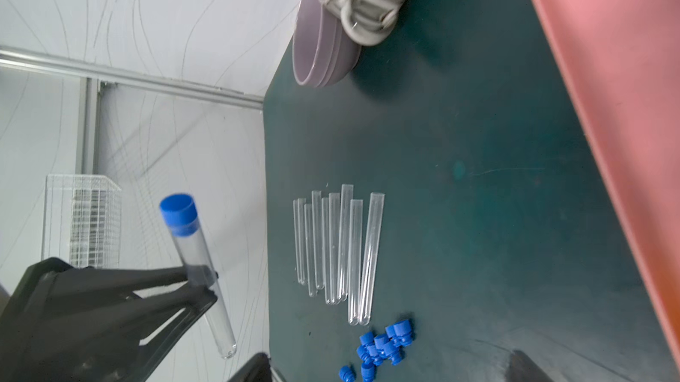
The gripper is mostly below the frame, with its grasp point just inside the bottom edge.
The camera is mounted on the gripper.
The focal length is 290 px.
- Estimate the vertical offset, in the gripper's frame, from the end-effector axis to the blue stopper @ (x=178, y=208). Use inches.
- Go 0.8 inches up.
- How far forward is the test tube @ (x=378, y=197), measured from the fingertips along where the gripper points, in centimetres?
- Estimated 24.4 centimetres.
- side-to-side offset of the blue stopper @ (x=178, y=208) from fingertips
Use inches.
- Something like 4.2 inches left.
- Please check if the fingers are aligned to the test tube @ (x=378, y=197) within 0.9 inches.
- No.
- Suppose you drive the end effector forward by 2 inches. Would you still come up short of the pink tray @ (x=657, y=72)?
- Yes.
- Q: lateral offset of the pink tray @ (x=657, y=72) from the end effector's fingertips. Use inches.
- Just about 5.0 inches right.
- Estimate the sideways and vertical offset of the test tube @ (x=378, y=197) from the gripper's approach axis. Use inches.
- Go 0.3 inches left and 2.1 inches down.
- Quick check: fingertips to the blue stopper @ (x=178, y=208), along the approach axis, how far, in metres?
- 0.068 metres in the pointing direction.
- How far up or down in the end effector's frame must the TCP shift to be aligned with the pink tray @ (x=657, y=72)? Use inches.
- Shift 3.1 inches up.
